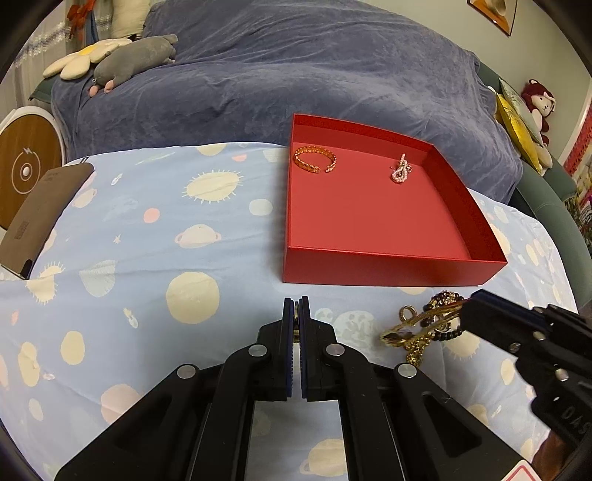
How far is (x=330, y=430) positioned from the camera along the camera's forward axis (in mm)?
122

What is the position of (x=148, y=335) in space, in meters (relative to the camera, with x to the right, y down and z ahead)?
(-0.115, 0.067, 0.140)

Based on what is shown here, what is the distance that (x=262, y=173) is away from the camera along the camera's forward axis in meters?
0.267

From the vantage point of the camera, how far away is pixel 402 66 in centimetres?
76.6

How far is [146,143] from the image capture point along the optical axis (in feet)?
2.053

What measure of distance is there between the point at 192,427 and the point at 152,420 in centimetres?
1.3

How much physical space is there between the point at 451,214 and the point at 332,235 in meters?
0.198

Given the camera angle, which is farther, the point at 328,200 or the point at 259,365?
the point at 328,200

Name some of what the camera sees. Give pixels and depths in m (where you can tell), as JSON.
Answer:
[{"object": "red open box", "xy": [389, 265], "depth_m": 0.168}, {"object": "brown flat case", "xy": [41, 218]}, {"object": "gold mesh bracelet", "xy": [419, 325]}, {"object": "gold chain cuff", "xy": [315, 159]}, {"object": "blue blanket", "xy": [296, 73], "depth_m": 0.614}]

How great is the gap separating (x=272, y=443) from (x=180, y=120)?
820mm

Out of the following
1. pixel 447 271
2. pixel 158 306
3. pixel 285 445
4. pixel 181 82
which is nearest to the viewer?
pixel 285 445

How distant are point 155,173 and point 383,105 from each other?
703 mm

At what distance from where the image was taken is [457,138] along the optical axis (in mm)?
648

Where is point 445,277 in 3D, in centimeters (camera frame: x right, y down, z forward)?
(14.4, 2.8, 18.9)

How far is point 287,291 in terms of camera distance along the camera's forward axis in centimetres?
18.3

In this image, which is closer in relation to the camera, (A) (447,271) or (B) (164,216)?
(A) (447,271)

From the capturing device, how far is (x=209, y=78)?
0.557 meters

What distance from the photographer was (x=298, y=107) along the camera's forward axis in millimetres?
608
